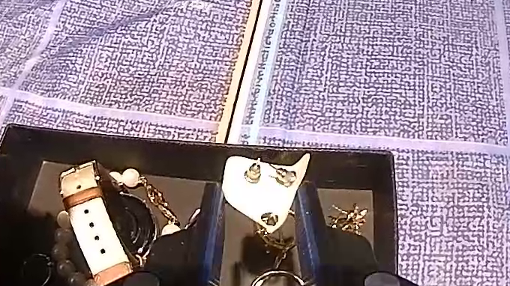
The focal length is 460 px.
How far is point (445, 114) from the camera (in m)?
0.24
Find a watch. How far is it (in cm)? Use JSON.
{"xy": [97, 230], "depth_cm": 17.0}
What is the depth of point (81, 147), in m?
0.23
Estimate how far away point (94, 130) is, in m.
0.26
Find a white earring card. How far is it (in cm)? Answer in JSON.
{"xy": [265, 192], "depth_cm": 13.2}
